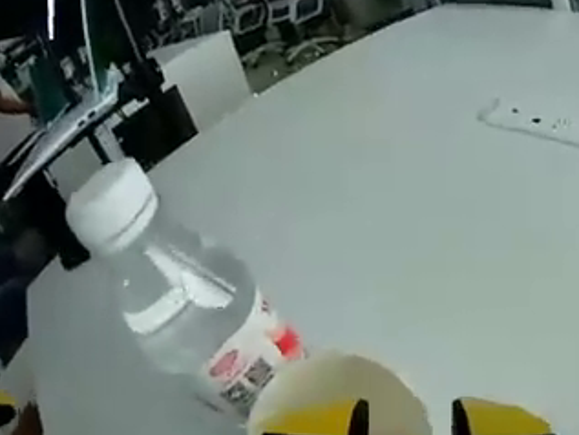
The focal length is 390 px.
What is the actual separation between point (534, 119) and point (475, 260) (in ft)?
0.75

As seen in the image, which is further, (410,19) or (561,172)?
(410,19)

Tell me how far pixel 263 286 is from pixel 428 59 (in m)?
0.52

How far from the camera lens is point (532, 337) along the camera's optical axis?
20.0cm

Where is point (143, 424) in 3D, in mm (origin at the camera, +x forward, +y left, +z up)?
(273, 133, -165)

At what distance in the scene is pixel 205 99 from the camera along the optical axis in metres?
2.15

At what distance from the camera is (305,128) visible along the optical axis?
0.55 metres

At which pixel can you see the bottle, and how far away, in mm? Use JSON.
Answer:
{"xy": [179, 293], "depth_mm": 141}

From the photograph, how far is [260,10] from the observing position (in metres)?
3.81

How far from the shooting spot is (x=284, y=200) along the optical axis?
42.6cm

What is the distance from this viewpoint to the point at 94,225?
0.12 metres

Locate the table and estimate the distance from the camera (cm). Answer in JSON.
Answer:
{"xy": [515, 260], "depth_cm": 24.9}

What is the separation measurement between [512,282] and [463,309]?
4.2cm

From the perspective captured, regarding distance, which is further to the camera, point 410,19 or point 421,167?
point 410,19

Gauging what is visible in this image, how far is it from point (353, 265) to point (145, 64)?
2.268ft

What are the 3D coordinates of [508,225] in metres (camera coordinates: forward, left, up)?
(0.276, -0.176, -0.006)

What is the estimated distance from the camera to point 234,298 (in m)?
0.15

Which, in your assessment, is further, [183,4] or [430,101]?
[183,4]

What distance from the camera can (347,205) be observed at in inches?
14.77
